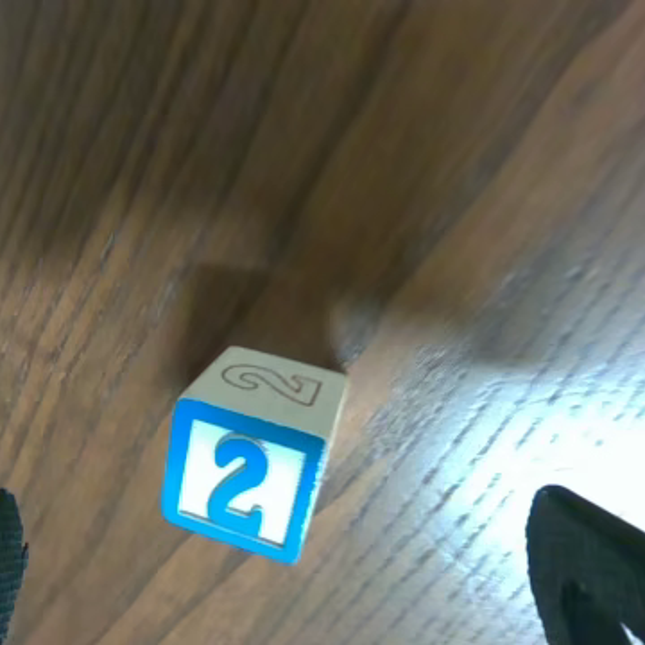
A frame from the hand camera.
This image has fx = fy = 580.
Along the viewing direction, how far away is the block at (258,405) in cm? Number only. 10.8
Could you tell me the width of the block at (258,405) in cm? Number only. 2.9
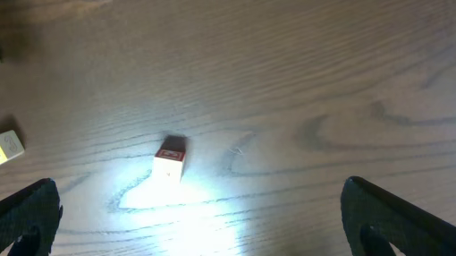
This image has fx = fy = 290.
Along the viewing direction, how far away is the cube at (169,158) in cm? Number only. 30.0
Could you tell me the width of the cube at (169,158) in cm? Number only. 3.0
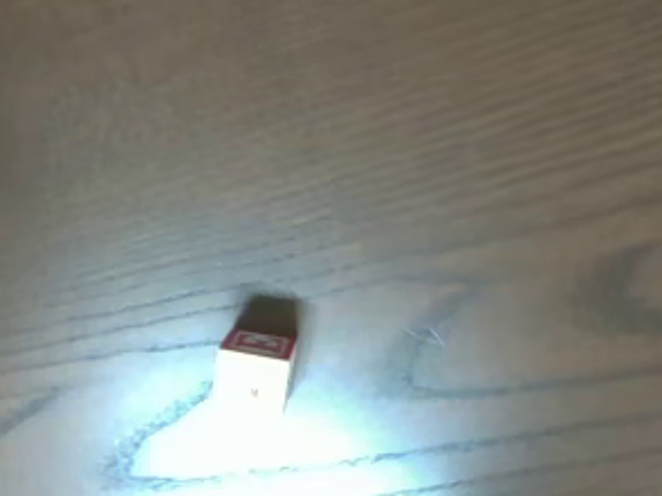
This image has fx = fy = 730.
Along the viewing direction, how far away is the cube at (256,353) in cm? Number only. 30.0
